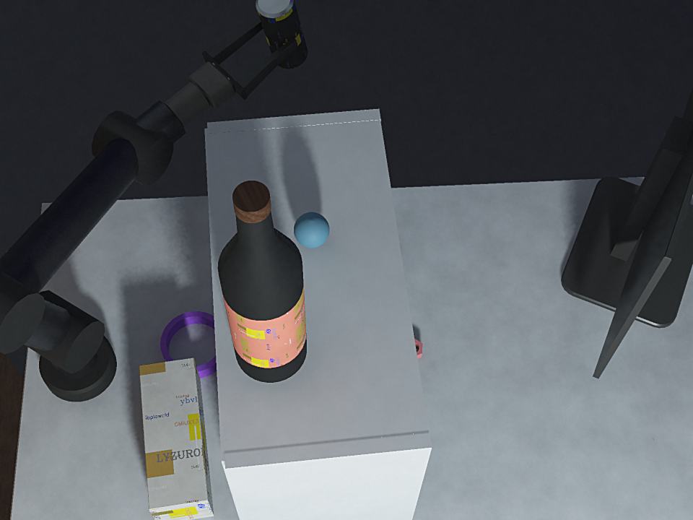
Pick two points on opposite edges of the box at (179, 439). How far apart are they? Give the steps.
Real size: about 7.7 cm
Endpoints: (144, 443), (205, 437)
Size in the image = sqrt((205 - 144)^2 + (443 - 437)^2) = 61 px
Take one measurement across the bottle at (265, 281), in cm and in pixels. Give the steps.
Real size: about 7.2 cm
Endpoints: (221, 284), (302, 279)
Size in the image = sqrt((302 - 221)^2 + (284 - 279)^2) = 81 px
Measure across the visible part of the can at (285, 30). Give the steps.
Real size: about 5.2 cm
Endpoints: (265, 36), (301, 27)
Size in the image = sqrt((301 - 265)^2 + (36 - 27)^2) = 37 px
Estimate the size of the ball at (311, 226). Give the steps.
Real size: about 3.8 cm
Endpoints: (311, 212), (311, 247)
Size in the image = 247 - 212 = 35 px
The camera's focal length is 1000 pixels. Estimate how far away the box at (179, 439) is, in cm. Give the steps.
Distance from the camera = focal length * real size / size in the image = 1000 * 7.7 / 61 = 126.2 cm
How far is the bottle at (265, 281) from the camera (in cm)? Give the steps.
Distance from the camera = focal length * real size / size in the image = 1000 * 7.2 / 81 = 88.9 cm
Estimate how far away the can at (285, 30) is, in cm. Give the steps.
Distance from the camera = focal length * real size / size in the image = 1000 * 5.2 / 37 = 140.5 cm
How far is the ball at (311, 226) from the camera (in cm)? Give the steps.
Distance from the camera = focal length * real size / size in the image = 1000 * 3.8 / 35 = 108.6 cm
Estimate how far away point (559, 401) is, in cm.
137.3
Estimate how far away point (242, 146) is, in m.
1.187
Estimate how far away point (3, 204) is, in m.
2.350
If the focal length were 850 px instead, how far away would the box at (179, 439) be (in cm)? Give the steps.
Distance from the camera = focal length * real size / size in the image = 850 * 7.7 / 61 = 107.3 cm
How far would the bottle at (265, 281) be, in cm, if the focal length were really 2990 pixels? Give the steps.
Distance from the camera = focal length * real size / size in the image = 2990 * 7.2 / 81 = 265.8 cm
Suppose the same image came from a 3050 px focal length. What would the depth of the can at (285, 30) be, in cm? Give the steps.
Distance from the camera = focal length * real size / size in the image = 3050 * 5.2 / 37 = 428.6 cm
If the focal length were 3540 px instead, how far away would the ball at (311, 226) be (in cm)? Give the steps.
Distance from the camera = focal length * real size / size in the image = 3540 * 3.8 / 35 = 384.3 cm
